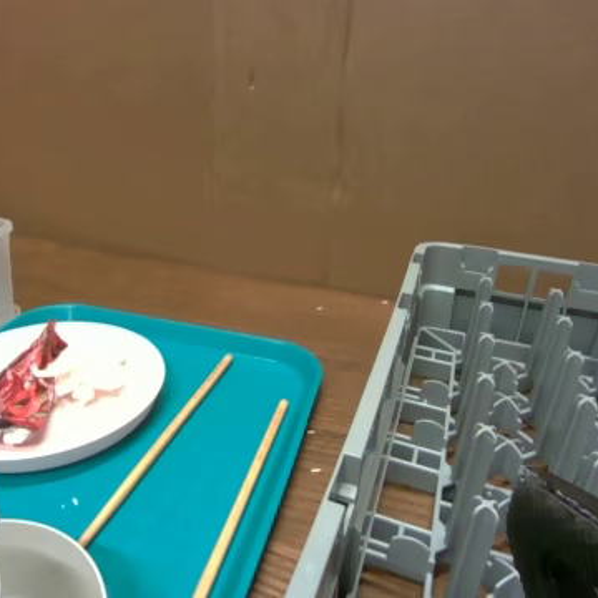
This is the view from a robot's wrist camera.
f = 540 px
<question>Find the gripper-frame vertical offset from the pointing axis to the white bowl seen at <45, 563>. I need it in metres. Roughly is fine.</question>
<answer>Down 0.15 metres.</answer>
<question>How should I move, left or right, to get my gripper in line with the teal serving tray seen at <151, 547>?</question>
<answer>Left.</answer>
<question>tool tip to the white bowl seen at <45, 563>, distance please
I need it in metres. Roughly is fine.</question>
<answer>~0.21 metres.</answer>
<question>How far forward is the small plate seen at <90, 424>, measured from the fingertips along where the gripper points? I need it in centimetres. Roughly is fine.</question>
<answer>~24 centimetres.</answer>
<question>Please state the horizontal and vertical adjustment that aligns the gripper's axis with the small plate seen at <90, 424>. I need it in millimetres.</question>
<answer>Left 117 millimetres, down 175 millimetres.</answer>
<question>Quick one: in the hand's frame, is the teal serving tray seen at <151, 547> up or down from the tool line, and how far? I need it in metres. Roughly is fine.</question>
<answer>Down 0.18 metres.</answer>
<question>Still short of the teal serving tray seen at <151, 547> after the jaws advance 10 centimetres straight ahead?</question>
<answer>Yep.</answer>
